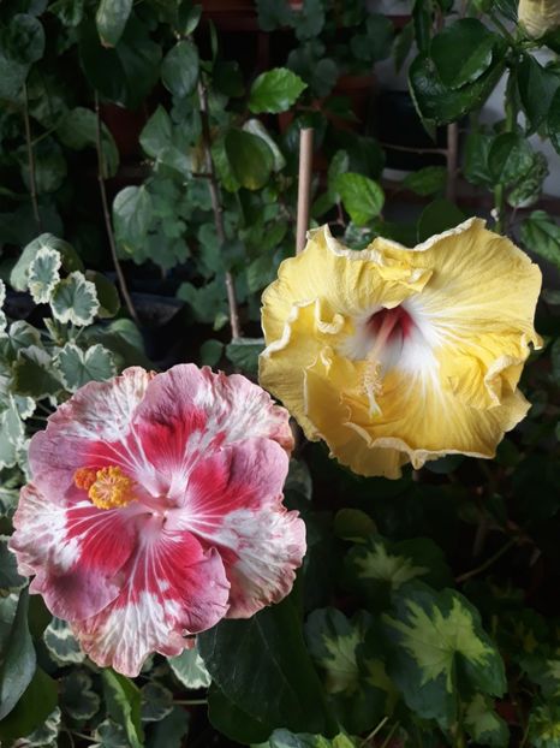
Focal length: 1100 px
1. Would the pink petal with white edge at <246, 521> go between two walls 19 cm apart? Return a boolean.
True
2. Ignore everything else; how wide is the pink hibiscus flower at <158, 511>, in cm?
15.7
